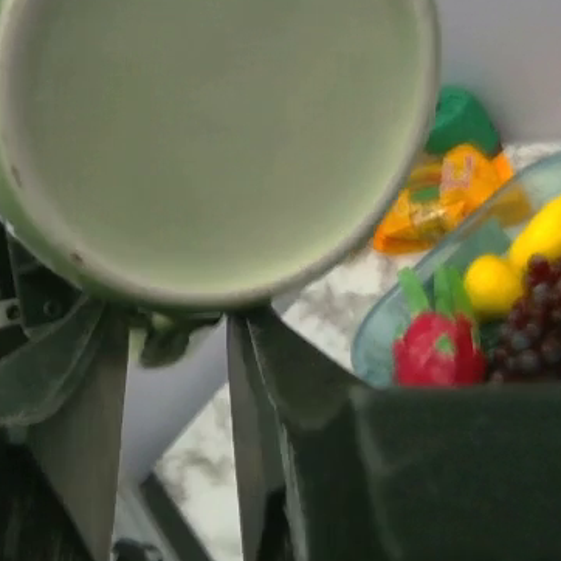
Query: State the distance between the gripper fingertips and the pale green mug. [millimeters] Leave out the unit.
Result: 59
